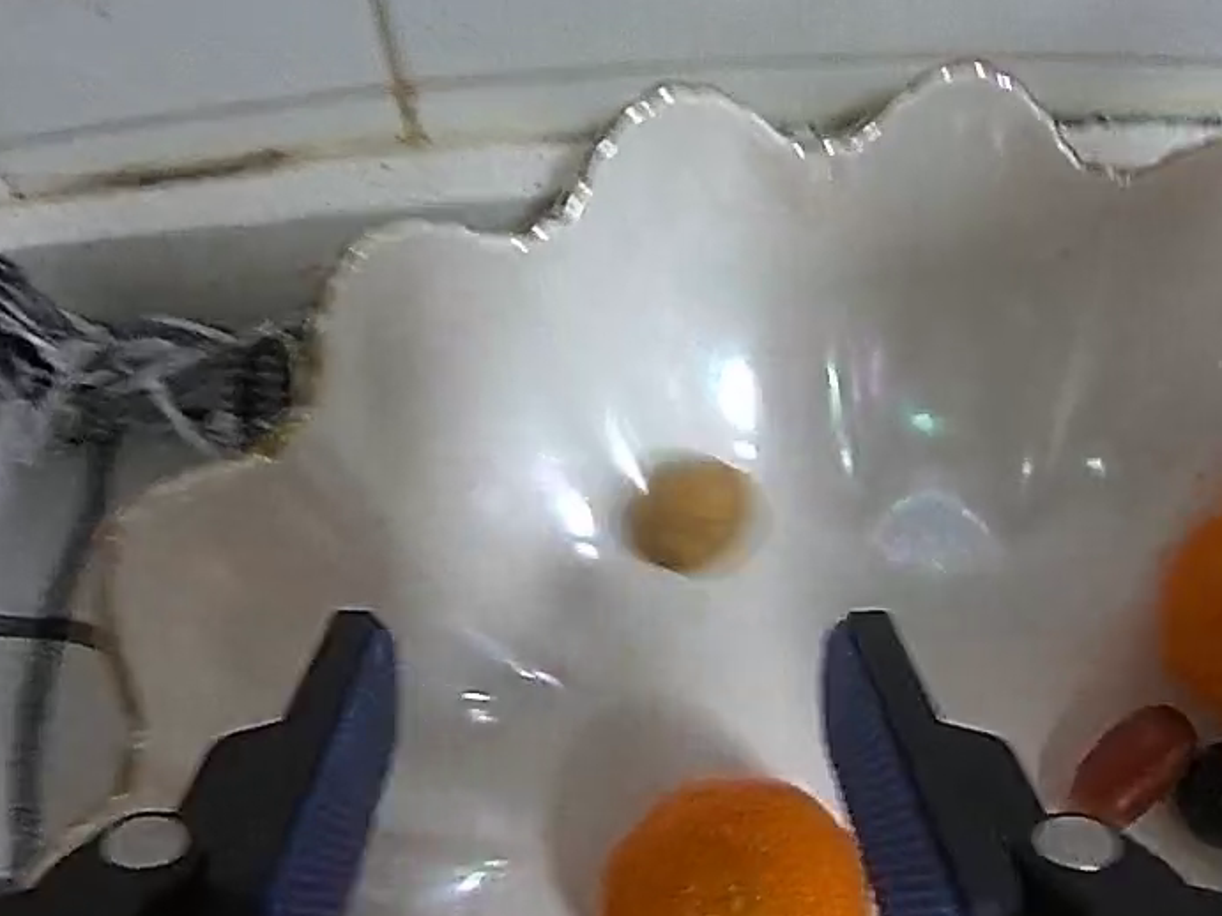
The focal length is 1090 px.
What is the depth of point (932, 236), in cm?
21.2
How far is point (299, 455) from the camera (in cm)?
17.3
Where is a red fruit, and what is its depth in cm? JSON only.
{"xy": [1136, 755], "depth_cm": 17.4}
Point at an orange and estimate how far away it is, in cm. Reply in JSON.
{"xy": [733, 906], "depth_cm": 14.8}
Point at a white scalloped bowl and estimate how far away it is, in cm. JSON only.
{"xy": [764, 292], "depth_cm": 21.0}
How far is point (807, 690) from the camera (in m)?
0.200
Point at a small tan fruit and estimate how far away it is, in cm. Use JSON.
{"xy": [694, 517], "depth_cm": 21.0}
